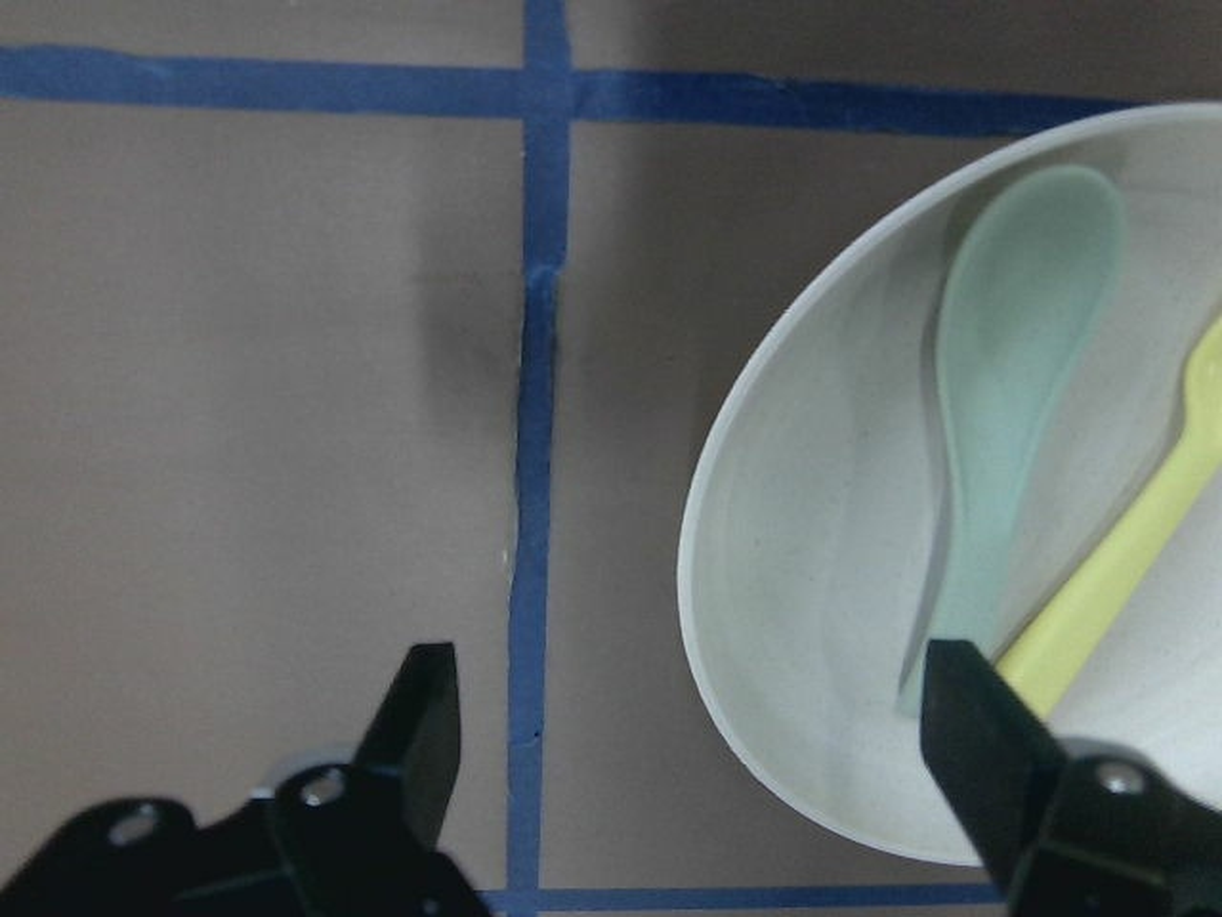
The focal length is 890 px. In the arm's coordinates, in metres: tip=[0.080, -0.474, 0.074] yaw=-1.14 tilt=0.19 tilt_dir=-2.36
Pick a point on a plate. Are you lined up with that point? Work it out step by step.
Plate: at (812, 535)
Where the gripper would land: (657, 499)
Offset right in the picture ≈ 0.040 m
Offset up in the picture ≈ -0.013 m
Picture right, in the arm's axes = (cos(yaw), sin(yaw)) = (cos(-1.14), sin(-1.14)) = (0.418, -0.909)
Picture up, in the arm's axes = (-sin(yaw), cos(yaw)) = (0.909, 0.418)
Move = offset right * picture right + offset up * picture up = 0.040 * (0.418, -0.909) + (-0.013) * (0.909, 0.418) = (0.005, -0.042) m
Goal = tip + move = (0.080, -0.474) + (0.005, -0.042) = (0.085, -0.516) m
Length of the move = sqrt(0.005^2 + (-0.042)^2) = 0.042 m
Lined up (within 0.02 m)? 0.042 >= 0.02, so no
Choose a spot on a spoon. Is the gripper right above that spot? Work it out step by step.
Spoon: at (1037, 262)
Where the gripper would land: (657, 499)
Offset right in the picture ≈ 0.089 m
Offset up in the picture ≈ 0.057 m
Picture right, in the arm's axes = (cos(yaw), sin(yaw)) = (cos(-1.14), sin(-1.14)) = (0.418, -0.909)
Picture up, in the arm's axes = (-sin(yaw), cos(yaw)) = (0.909, 0.418)
Move = offset right * picture right + offset up * picture up = 0.089 * (0.418, -0.909) + 0.057 * (0.909, 0.418) = (0.089, -0.057) m
Goal = tip + move = (0.080, -0.474) + (0.089, -0.057) = (0.169, -0.531) m
Length of the move = sqrt(0.089^2 + (-0.057)^2) = 0.106 m
Lined up (within 0.02 m)? 0.106 >= 0.02, so no
